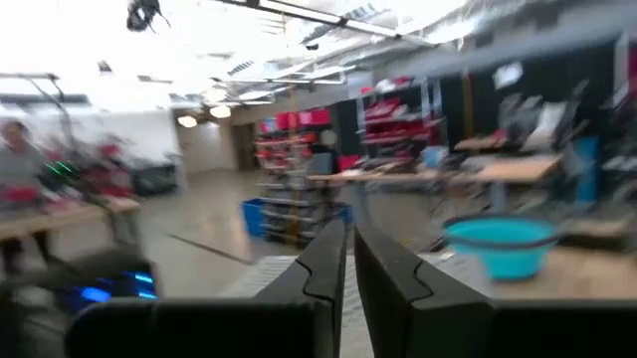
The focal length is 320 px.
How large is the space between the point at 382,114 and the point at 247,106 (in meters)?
2.336

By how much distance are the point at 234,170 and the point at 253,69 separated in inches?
68.76

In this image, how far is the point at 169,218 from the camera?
4967mm

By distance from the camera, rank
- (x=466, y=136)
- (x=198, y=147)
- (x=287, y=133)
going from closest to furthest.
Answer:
(x=287, y=133), (x=466, y=136), (x=198, y=147)

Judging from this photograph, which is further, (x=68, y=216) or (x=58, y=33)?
(x=58, y=33)

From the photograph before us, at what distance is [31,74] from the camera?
3812 millimetres

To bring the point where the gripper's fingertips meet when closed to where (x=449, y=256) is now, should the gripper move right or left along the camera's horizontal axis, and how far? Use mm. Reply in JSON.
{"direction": "right", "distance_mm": 118}

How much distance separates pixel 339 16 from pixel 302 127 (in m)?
1.622

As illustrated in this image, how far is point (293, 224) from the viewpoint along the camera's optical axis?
3475 millimetres

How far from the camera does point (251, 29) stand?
4.423 meters

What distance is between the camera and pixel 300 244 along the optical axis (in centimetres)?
344.1

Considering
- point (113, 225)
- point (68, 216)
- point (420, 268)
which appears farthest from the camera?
point (113, 225)

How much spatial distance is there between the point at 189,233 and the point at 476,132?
428.2cm

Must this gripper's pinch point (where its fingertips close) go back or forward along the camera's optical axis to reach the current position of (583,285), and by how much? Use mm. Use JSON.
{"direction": "forward", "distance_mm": 398}

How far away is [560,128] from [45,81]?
625.2 centimetres

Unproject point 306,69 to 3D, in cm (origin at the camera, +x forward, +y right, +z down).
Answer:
(557.0, -26.0, -195.6)

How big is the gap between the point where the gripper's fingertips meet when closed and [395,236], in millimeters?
3473

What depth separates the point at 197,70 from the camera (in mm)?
4957

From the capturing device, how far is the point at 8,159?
7.557ft

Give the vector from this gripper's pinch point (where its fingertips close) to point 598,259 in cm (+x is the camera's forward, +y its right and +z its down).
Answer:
(47.5, 49.9, 12.2)

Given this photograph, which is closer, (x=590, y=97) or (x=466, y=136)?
(x=590, y=97)

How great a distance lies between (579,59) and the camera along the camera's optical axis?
3.908 meters

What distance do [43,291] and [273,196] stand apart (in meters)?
2.093

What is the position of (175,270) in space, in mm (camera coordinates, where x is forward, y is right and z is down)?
(3030, -1374, 841)

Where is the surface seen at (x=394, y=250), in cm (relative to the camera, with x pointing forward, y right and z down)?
(8.1, 1.8, 1.7)

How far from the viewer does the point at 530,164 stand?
2112 millimetres

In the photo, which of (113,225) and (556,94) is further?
(556,94)
